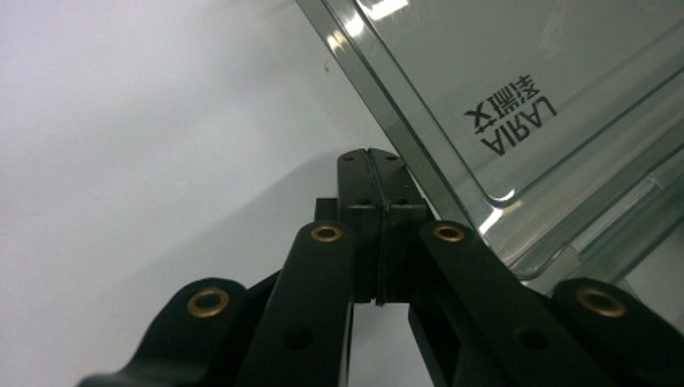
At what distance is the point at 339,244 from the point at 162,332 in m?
0.035

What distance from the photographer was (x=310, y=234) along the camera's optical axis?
0.075 meters

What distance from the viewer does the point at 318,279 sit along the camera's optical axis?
62 millimetres

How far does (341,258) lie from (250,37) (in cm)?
12.1

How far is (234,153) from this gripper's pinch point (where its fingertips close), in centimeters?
6.0

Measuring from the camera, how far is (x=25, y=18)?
0.135 m

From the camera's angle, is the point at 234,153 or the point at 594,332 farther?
the point at 234,153

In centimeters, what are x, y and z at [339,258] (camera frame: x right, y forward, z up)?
(-0.1, 6.8, -1.3)

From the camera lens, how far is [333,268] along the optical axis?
6.5 cm

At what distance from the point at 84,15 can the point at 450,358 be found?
177 mm

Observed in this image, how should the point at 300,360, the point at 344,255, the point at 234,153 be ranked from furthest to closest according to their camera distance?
the point at 234,153 > the point at 344,255 > the point at 300,360

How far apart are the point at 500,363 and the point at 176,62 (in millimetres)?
153

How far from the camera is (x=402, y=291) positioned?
0.086 m

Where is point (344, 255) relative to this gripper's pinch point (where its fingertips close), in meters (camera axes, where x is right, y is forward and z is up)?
(-0.004, -0.039, -0.017)

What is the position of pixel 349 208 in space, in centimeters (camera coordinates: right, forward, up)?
(0.2, 8.2, -0.3)

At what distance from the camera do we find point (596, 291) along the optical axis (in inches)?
2.38

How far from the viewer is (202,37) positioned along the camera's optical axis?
5.77 inches

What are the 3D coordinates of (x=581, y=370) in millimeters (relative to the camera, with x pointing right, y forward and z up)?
(31, 45, -23)

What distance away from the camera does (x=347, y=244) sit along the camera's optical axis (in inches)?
2.84

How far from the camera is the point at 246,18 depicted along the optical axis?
15.1 centimetres

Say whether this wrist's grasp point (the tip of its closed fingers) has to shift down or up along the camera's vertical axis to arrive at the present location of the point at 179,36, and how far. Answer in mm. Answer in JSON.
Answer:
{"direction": "up", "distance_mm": 61}

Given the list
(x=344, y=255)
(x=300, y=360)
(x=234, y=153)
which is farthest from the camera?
(x=234, y=153)

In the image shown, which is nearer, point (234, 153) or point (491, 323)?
point (491, 323)

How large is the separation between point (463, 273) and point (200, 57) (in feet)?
0.445

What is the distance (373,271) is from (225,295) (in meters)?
0.038

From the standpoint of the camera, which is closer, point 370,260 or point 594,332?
point 594,332

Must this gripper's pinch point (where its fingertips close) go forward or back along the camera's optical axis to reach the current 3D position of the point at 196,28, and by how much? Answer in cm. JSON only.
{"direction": "forward", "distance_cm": 3.9}
